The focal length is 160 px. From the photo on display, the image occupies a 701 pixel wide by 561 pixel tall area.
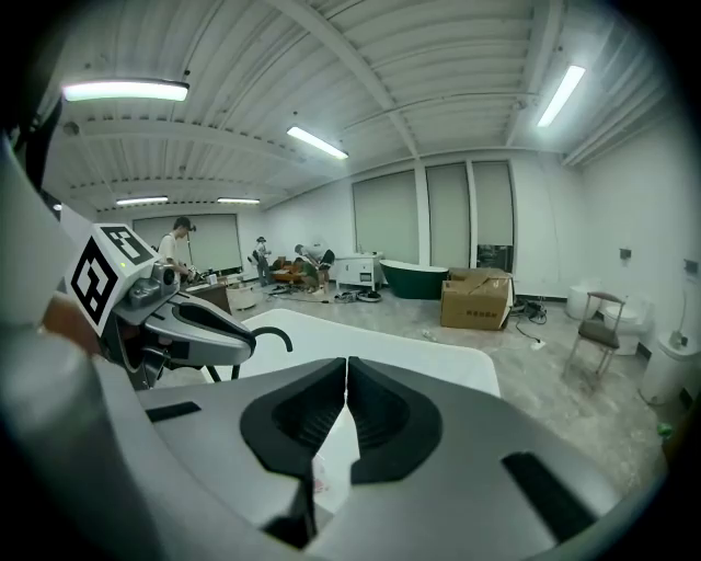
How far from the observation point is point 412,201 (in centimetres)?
323.9

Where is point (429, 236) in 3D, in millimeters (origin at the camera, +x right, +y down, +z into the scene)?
(1673, -855, 3197)

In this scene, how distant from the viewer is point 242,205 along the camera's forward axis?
5373 millimetres

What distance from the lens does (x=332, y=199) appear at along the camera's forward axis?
4192 mm

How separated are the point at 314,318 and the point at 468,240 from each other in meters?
3.292

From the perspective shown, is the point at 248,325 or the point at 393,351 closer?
the point at 393,351

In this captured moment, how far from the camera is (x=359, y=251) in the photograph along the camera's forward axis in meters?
4.184

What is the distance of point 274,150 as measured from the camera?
2.347m

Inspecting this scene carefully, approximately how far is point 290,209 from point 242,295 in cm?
338.6

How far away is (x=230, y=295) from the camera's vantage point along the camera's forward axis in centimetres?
294.6

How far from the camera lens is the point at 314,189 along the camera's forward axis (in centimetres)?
440.4

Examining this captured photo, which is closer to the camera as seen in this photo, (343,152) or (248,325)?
(248,325)

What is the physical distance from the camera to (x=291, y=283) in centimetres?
467.2

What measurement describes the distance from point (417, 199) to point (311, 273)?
2.867 m

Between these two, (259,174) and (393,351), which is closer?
(393,351)

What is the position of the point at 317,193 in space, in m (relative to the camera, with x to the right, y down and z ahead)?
(-0.928, -2.400, 4.400)

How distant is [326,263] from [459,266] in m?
2.798

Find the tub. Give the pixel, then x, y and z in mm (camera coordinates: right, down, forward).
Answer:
(414,282), at (1170, 90, 2860)
